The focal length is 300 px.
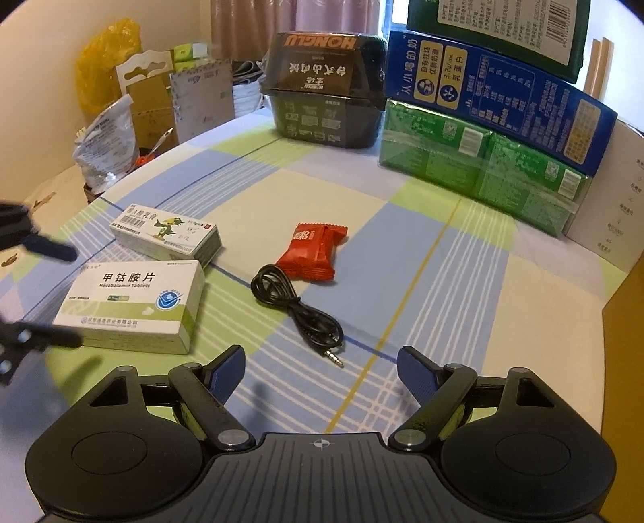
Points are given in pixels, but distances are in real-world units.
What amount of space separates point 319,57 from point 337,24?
1128 mm

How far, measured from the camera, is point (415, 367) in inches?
4.63

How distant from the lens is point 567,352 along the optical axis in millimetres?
189

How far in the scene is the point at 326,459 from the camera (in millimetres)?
49

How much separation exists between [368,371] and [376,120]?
344 mm

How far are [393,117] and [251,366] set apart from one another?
0.32 m

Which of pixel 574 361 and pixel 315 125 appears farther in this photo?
pixel 315 125

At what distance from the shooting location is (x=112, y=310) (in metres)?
0.18

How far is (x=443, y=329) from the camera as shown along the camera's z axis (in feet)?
0.69

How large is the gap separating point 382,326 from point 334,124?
0.31 metres

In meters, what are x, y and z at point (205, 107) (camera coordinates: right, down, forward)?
(-0.463, -0.686, 1.002)

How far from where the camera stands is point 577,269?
260mm

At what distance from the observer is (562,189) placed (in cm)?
25.4

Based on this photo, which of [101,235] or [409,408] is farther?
[101,235]

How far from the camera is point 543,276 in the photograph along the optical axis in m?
0.25

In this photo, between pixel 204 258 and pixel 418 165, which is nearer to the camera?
pixel 204 258

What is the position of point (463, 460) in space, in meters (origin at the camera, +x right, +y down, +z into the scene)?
(0.027, 0.035, 0.046)
